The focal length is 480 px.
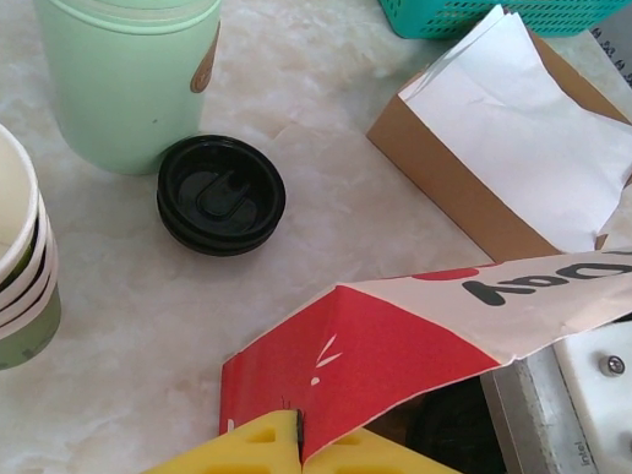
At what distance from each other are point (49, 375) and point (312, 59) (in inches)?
13.90

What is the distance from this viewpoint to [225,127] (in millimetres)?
403

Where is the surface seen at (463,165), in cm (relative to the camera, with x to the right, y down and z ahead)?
(11.8, -5.7, 39.4)

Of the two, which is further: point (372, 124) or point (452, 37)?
point (452, 37)

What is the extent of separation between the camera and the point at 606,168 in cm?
47.2

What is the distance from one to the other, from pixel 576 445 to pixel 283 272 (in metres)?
0.262

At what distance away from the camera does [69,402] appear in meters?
0.280

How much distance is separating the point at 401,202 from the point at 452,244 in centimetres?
5.8

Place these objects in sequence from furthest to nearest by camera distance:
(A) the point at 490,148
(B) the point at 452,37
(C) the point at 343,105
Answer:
(B) the point at 452,37 → (C) the point at 343,105 → (A) the point at 490,148

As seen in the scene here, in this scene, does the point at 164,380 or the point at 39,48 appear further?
the point at 39,48

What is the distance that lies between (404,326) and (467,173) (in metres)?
0.341

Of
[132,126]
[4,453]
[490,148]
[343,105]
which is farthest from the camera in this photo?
[343,105]

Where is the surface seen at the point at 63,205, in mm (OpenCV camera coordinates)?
(-177, -22, 330)

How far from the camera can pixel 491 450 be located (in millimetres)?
208

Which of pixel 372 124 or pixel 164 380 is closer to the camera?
pixel 164 380

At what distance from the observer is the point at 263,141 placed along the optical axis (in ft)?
1.344

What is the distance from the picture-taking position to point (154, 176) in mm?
363

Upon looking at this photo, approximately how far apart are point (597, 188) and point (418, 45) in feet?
0.757

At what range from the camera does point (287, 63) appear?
456mm

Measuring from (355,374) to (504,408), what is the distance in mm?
74

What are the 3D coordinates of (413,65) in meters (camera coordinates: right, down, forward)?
(0.101, -0.177, 0.512)

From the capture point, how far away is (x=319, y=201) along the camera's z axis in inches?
15.84

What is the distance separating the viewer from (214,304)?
0.336 m
